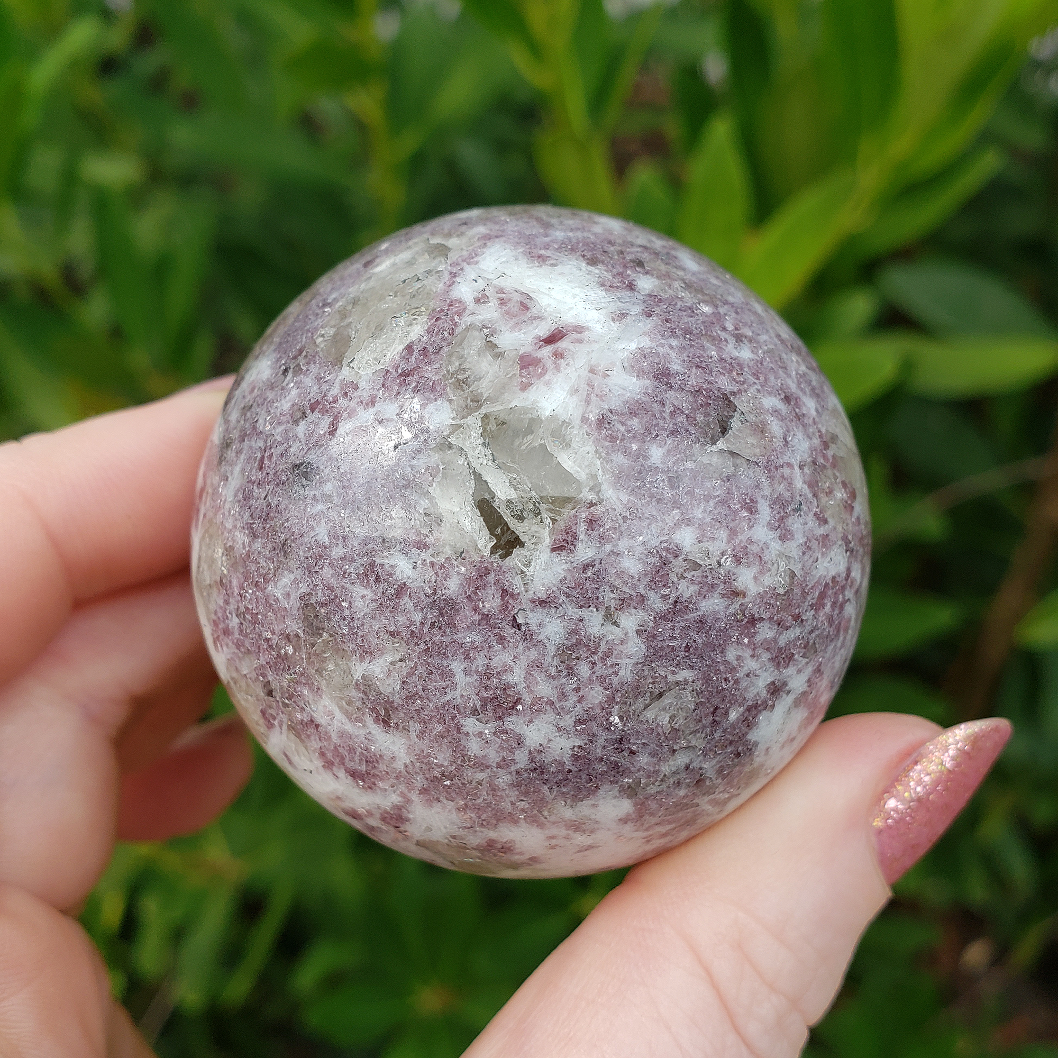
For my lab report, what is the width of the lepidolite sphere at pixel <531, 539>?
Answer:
57 mm
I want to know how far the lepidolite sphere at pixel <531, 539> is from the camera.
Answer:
120 mm
